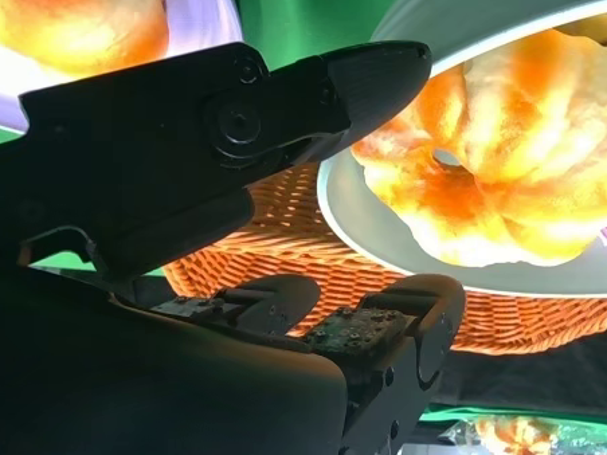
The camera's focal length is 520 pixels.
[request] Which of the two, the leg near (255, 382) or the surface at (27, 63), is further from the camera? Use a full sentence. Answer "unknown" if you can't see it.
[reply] unknown
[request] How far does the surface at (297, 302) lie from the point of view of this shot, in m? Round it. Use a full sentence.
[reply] By my estimate, the surface at (297, 302) is 0.14m from the camera.
